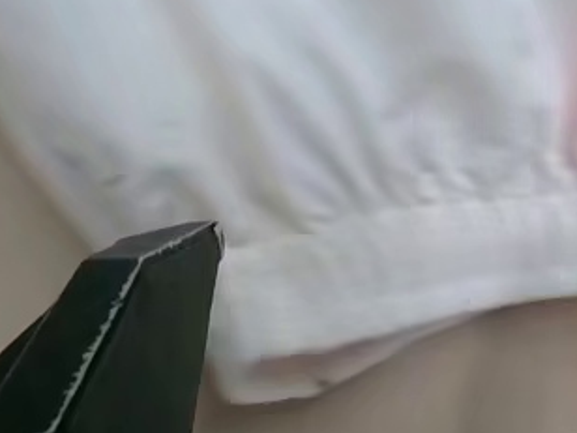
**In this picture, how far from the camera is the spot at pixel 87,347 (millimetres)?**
67mm.

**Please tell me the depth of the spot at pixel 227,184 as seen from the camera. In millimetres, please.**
129mm.

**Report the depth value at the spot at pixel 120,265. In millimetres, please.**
77mm.

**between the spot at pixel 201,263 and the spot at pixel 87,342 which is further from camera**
The spot at pixel 201,263.

